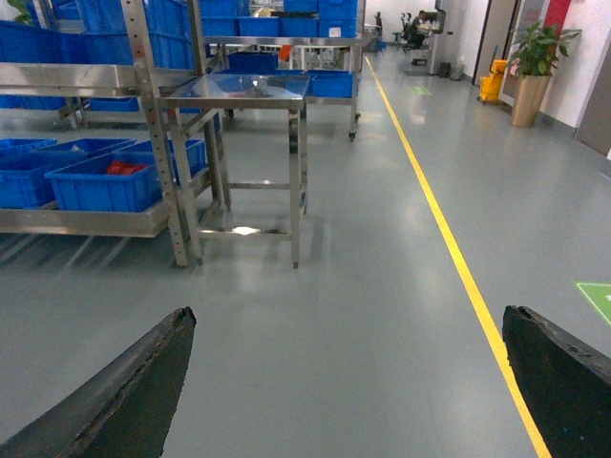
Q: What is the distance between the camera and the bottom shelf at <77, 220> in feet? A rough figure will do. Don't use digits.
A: Five feet
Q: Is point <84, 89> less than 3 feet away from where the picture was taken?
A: Nope
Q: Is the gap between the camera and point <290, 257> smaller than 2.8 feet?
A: Nope
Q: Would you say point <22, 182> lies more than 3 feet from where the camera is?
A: Yep
